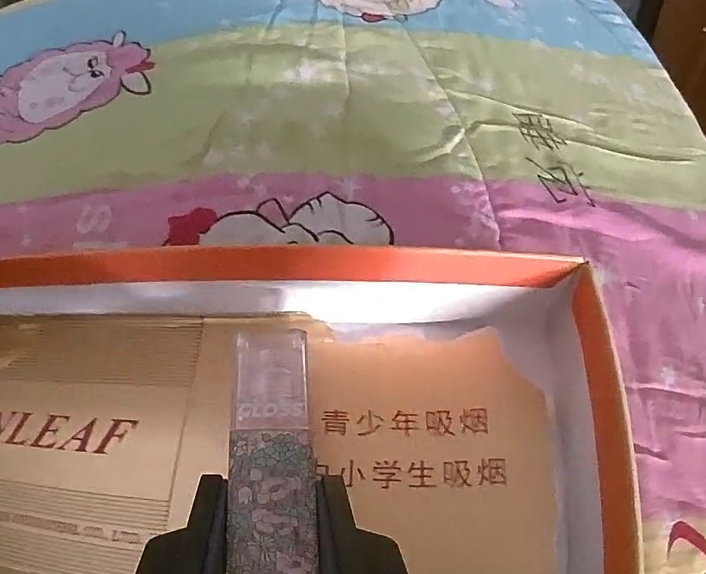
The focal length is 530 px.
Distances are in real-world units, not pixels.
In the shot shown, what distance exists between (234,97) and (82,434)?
0.540 ft

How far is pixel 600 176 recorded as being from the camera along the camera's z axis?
0.210 meters

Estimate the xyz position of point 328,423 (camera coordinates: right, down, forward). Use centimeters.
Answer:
(-0.6, 3.7, 14.1)

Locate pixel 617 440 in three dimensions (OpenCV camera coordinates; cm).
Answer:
(6.5, 3.4, 11.2)

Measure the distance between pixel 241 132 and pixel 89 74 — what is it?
0.123 metres

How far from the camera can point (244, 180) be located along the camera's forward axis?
7.85 inches

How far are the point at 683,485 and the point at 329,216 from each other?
151mm

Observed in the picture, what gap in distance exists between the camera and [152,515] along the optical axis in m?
0.124

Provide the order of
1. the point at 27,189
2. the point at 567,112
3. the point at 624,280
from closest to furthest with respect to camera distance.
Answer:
the point at 624,280
the point at 27,189
the point at 567,112

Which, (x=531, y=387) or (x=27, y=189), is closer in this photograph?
(x=531, y=387)

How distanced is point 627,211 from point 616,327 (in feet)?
0.198

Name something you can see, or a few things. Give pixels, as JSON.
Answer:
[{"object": "clear floral lip gloss tube", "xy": [270, 454]}]

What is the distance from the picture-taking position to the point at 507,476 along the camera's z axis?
13.2 cm

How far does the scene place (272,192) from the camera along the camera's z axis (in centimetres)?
19.5

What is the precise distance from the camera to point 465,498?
0.129m

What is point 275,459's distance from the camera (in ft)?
0.371

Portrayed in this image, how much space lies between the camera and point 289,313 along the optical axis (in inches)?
6.11

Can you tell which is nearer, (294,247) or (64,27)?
(294,247)
